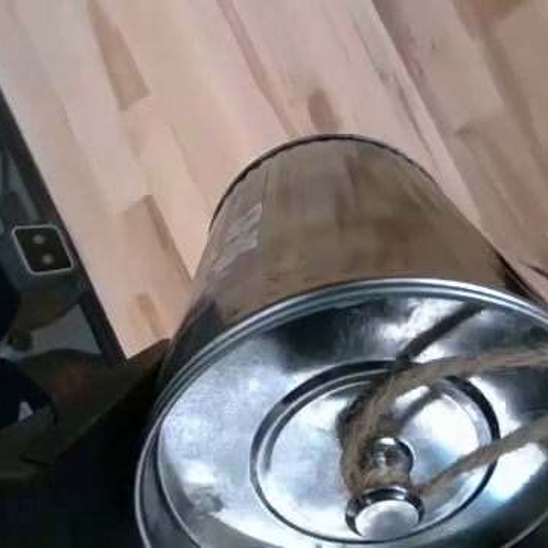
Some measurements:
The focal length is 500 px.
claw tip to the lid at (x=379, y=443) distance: 3.7 centimeters
